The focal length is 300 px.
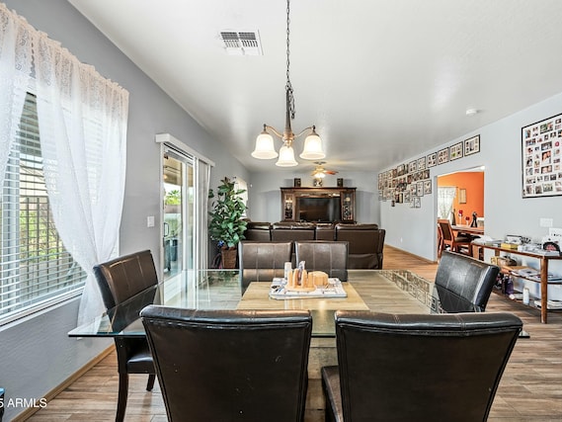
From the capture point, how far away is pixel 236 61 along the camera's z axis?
2.68 meters

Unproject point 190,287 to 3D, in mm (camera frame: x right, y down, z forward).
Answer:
(-627, 527, 2131)

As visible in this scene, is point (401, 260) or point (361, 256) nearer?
point (361, 256)

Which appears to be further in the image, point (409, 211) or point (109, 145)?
point (409, 211)

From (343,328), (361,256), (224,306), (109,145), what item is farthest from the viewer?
(361,256)

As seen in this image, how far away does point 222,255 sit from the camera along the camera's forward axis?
525 cm

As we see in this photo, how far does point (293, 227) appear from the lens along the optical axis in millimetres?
5069

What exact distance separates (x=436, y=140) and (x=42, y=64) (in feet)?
19.1

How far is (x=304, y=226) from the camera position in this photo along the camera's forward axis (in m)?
5.10

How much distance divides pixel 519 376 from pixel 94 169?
134 inches

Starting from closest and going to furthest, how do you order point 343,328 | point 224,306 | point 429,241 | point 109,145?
1. point 343,328
2. point 224,306
3. point 109,145
4. point 429,241

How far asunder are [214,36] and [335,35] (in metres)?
0.89

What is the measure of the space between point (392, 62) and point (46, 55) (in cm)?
251

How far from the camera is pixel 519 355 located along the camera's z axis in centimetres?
243

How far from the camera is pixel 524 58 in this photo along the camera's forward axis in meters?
2.53

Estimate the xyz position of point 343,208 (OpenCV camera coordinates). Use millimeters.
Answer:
(2098, -97, 10122)

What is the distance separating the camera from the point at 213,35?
2.27 metres

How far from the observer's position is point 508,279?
364 cm

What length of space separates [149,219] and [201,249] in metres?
1.83

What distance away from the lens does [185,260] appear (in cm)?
440

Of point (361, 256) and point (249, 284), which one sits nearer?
point (249, 284)

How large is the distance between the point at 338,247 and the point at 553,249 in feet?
7.89

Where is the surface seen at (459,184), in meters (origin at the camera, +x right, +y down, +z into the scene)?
(5.18, -0.77, 8.60)
